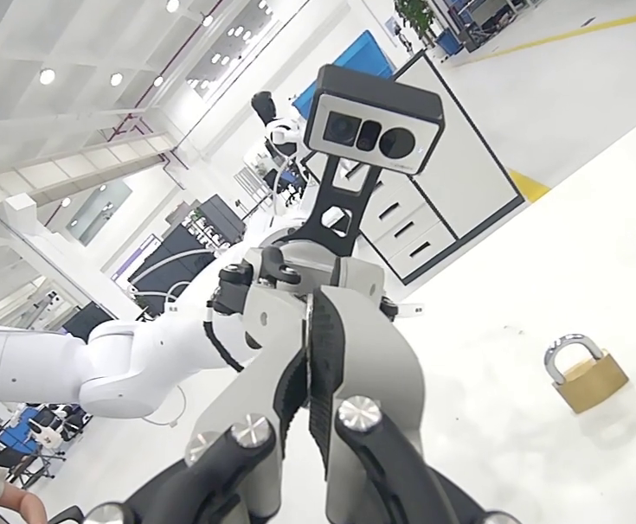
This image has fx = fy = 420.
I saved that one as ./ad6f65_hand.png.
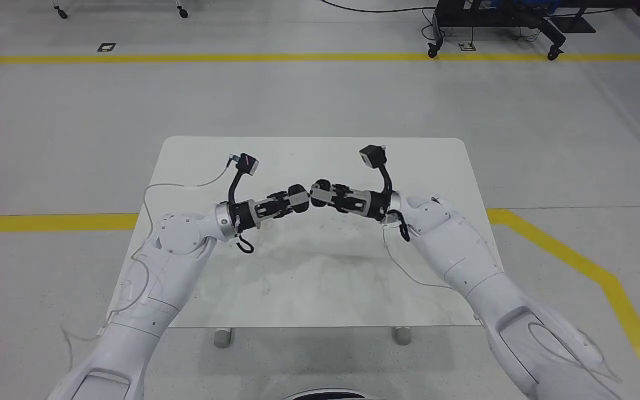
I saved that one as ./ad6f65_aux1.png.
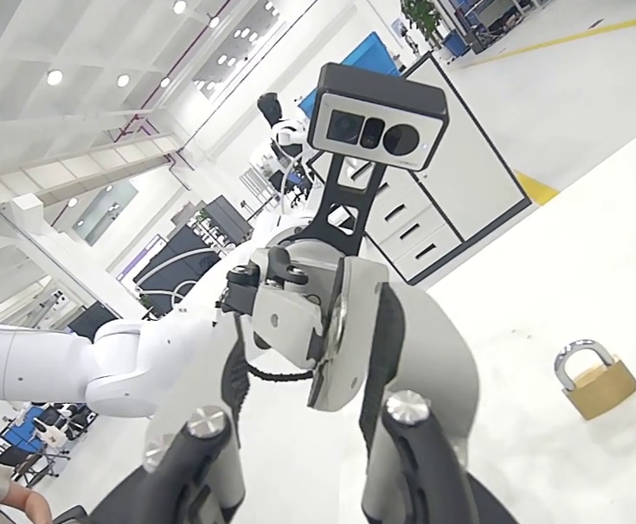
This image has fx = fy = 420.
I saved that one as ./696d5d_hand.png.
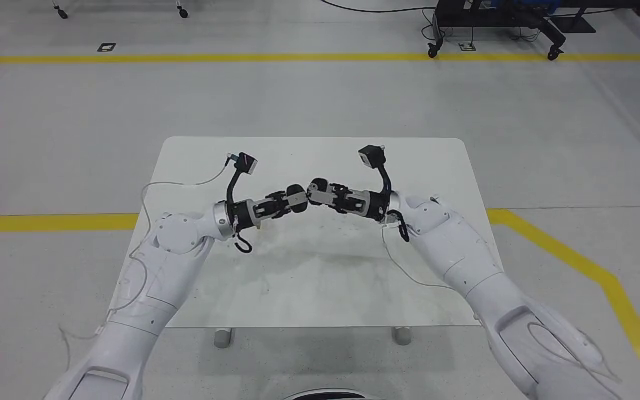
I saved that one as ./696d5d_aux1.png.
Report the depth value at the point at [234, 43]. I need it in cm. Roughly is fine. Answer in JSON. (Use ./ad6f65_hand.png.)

{"result_cm": 656}

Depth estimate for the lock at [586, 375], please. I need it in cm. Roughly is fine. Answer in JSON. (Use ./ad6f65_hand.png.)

{"result_cm": 30}

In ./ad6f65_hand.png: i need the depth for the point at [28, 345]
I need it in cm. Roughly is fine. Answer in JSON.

{"result_cm": 43}

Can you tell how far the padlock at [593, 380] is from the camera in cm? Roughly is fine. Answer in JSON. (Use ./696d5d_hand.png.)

{"result_cm": 29}

